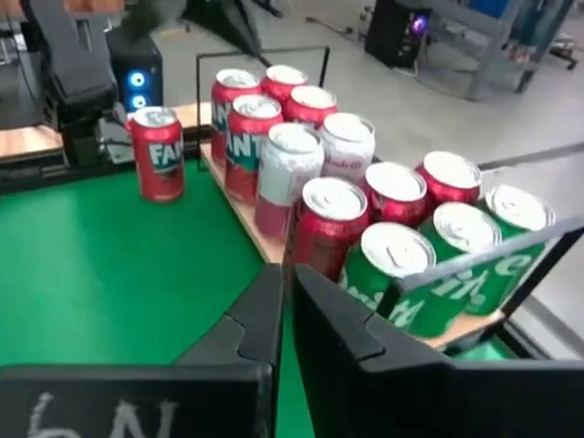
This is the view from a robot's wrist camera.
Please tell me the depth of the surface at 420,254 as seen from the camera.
30 cm
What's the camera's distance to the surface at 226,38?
36 cm
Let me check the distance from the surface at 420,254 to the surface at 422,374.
26 cm
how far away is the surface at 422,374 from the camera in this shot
4 cm
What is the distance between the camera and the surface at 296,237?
34 cm
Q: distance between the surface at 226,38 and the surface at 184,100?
242 cm
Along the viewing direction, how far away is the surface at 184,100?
260 cm
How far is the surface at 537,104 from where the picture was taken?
316 cm
